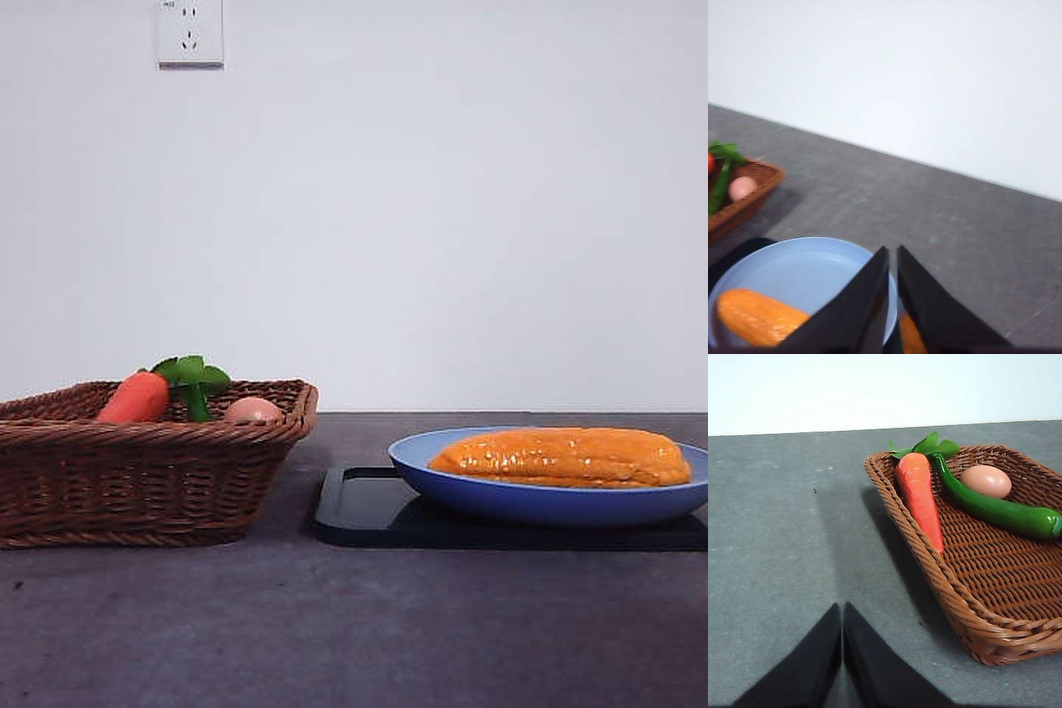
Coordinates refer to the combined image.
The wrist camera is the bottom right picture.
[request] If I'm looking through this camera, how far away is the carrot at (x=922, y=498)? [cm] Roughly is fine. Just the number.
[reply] 35
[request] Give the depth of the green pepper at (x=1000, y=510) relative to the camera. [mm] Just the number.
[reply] 356
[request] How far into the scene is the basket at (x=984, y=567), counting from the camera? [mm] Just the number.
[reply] 314
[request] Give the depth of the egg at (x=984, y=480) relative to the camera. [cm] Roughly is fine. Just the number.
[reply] 40
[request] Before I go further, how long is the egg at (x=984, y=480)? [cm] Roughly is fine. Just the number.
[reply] 6
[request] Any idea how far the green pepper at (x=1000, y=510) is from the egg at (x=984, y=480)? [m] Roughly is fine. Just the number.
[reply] 0.06
